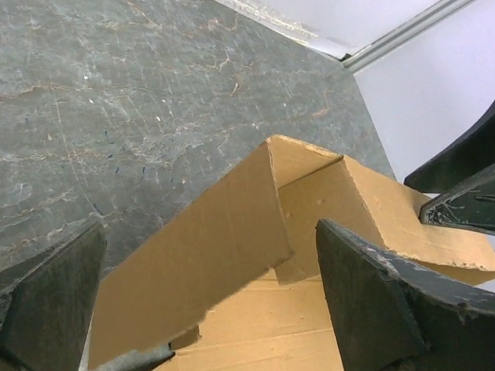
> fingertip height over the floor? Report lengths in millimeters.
154 millimeters
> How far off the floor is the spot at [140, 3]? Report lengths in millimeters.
0 millimeters
